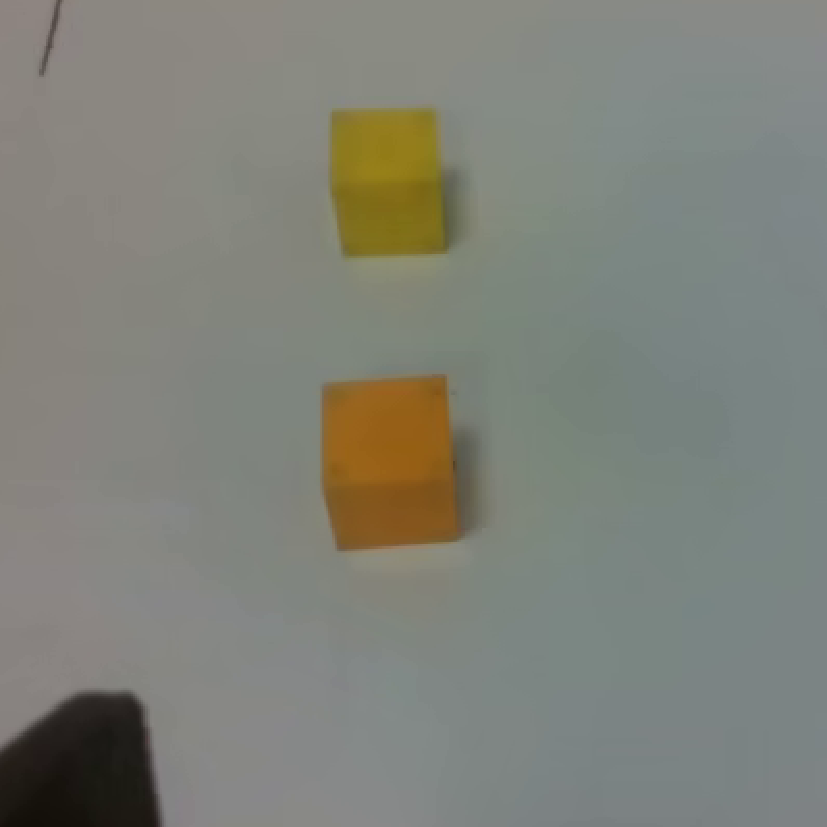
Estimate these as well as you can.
Can the hand, opened 0.07 meters, get around the orange cube at (387, 460)? Return a boolean.
=> true
Let me know the depth of the yellow cube at (387, 179). Measure in metres.
=> 0.461 meters
